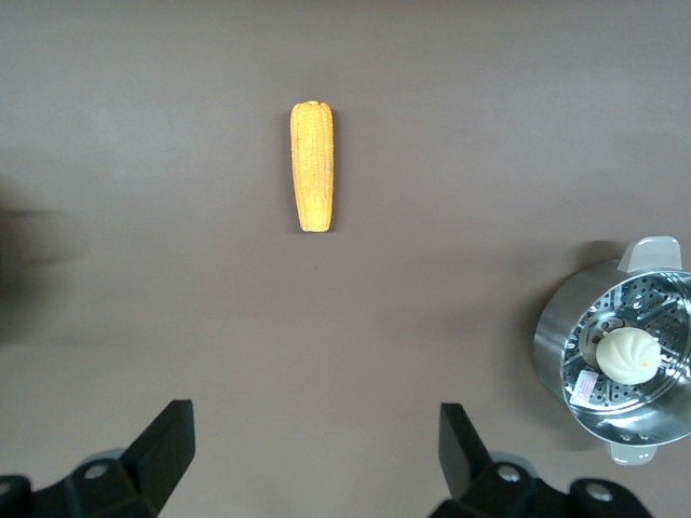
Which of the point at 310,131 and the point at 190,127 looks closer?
the point at 310,131

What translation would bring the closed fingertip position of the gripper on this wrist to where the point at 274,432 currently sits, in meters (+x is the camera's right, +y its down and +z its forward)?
(-0.096, 0.190, 0.441)

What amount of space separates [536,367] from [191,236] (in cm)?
50.9

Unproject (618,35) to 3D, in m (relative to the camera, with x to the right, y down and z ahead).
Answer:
(0.336, -0.281, 0.516)

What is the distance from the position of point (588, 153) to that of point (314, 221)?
1.211 feet

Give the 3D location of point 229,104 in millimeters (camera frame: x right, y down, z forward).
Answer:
(-147, -194, 515)

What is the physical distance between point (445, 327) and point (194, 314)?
345 mm

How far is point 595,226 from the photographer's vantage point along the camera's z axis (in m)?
0.56

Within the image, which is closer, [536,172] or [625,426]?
[536,172]

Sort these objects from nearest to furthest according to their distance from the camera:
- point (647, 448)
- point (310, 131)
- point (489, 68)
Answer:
point (310, 131)
point (489, 68)
point (647, 448)

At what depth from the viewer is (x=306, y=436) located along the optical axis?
0.61m

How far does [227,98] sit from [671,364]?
2.316 feet

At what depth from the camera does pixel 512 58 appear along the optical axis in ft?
1.70

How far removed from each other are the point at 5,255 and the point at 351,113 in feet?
1.59

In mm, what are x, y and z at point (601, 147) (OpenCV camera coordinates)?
(332, -148, 542)

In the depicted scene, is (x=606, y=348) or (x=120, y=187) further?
(x=606, y=348)

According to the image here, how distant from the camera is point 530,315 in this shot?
584mm

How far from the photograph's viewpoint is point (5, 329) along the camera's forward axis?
561 millimetres

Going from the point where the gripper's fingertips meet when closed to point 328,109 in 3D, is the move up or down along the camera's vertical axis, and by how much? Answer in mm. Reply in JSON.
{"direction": "up", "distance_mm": 237}

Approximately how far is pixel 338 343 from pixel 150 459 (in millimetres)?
472

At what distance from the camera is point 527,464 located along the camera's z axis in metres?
0.63

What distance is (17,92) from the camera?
1.654 ft

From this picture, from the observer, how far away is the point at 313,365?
587 mm

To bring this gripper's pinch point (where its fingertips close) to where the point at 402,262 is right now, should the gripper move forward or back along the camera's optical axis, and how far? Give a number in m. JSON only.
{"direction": "forward", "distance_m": 0.399}

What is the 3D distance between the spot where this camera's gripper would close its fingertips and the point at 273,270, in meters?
0.41

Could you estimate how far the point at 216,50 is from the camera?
503mm

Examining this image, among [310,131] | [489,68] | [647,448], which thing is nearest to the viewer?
[310,131]
